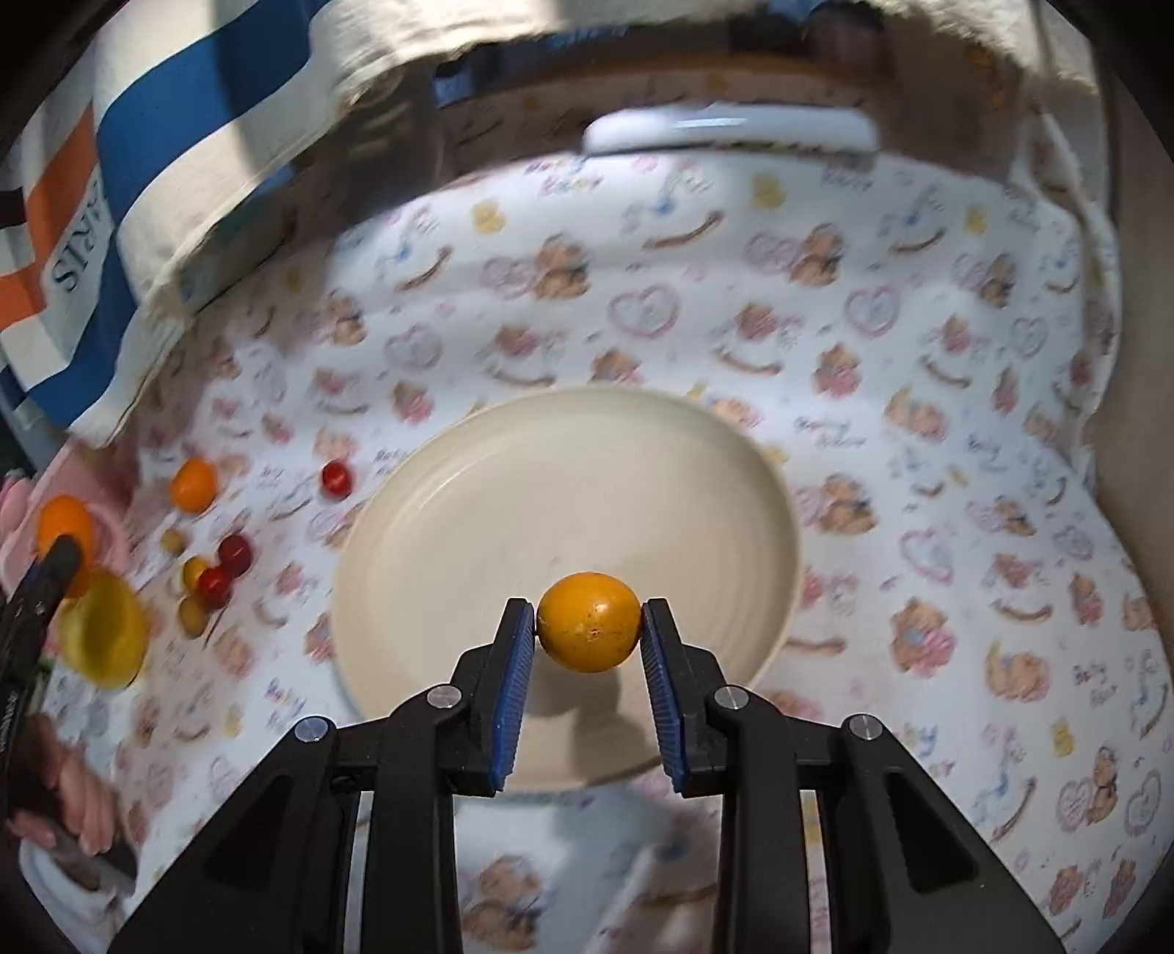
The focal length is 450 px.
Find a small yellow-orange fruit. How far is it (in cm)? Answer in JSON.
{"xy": [588, 621], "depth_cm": 11.2}
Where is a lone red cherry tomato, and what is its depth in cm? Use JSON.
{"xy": [336, 478], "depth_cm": 24.8}
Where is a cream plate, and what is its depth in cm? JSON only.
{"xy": [529, 514], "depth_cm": 20.8}
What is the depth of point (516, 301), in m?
0.217
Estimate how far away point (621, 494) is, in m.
0.206
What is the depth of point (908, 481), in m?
0.187
